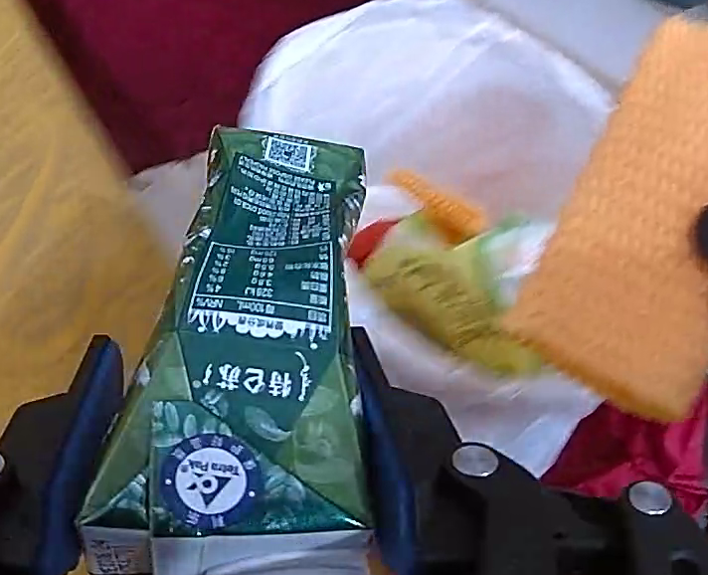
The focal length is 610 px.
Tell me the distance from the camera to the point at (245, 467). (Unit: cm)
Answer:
8.7cm
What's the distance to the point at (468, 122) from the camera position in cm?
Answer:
42.5cm
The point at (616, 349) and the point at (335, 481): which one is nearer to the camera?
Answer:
the point at (335, 481)
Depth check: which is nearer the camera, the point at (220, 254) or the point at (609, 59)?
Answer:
the point at (220, 254)
